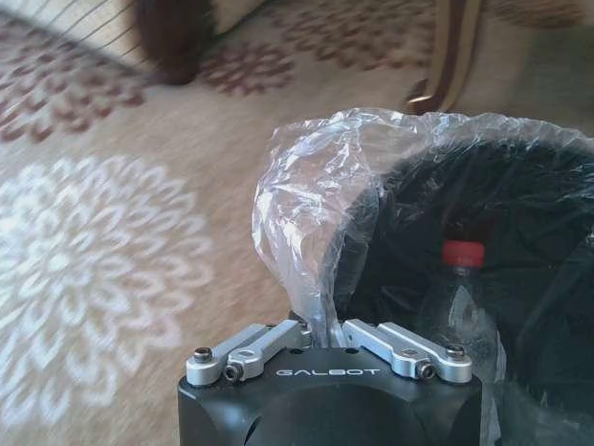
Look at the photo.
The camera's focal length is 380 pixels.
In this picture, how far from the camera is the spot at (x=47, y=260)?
55.8 cm.

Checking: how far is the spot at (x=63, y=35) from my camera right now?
Around 78.2 cm.

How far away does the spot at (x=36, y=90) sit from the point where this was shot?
It's about 79.4 cm away.

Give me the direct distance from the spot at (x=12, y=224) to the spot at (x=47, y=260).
That's roughly 10.2 cm.

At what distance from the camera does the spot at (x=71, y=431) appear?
I'd say 43.0 cm.

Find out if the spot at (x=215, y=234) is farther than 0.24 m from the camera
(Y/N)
Y.

